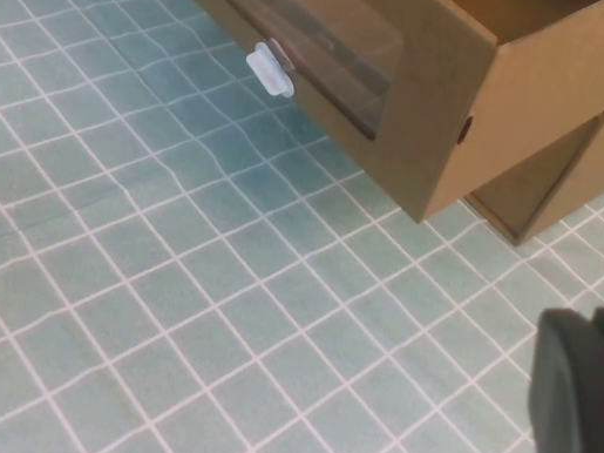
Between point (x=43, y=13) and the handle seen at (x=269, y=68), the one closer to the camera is the handle seen at (x=269, y=68).
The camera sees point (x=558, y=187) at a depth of 530 mm.
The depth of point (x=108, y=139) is 570 mm.
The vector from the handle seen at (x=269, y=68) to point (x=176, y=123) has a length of 208 mm.
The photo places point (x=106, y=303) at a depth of 470 mm.
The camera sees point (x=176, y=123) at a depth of 599 mm.
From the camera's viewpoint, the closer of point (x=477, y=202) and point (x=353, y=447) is point (x=353, y=447).
